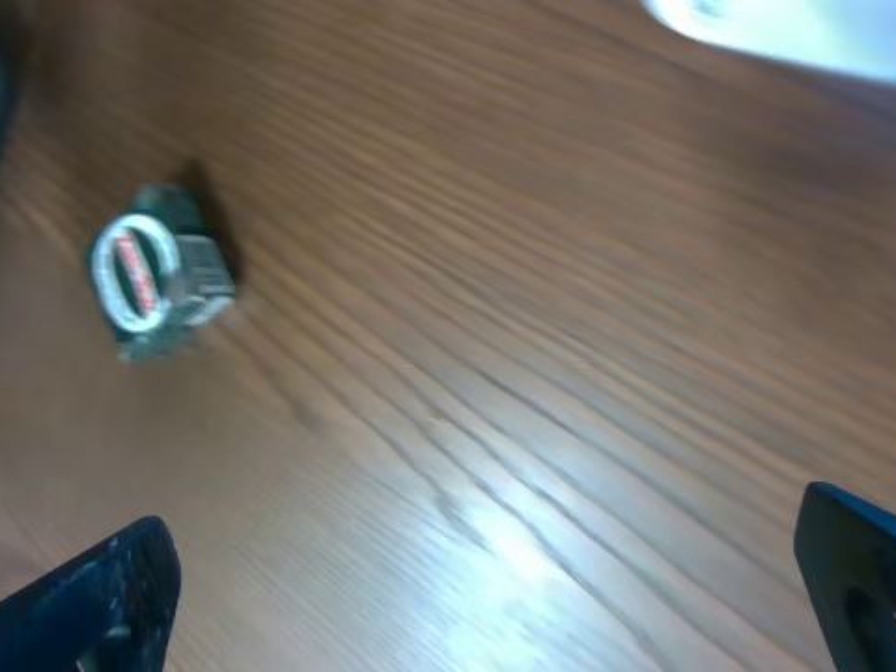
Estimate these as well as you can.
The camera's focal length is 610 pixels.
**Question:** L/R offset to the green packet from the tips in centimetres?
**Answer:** left: 15 cm

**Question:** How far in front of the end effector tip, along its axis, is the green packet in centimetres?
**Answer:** 20 cm

